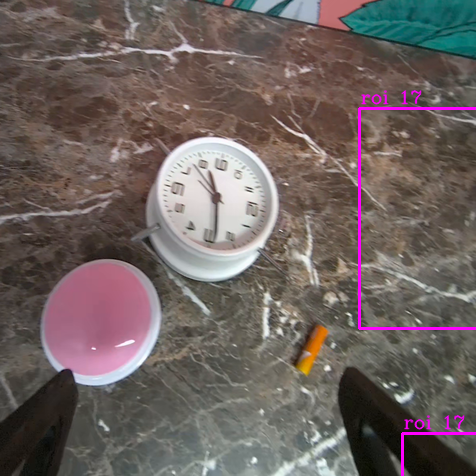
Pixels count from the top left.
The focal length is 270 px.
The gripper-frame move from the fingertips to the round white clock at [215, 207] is 1.1 cm to the right, 0.5 cm up and 14.1 cm forward.
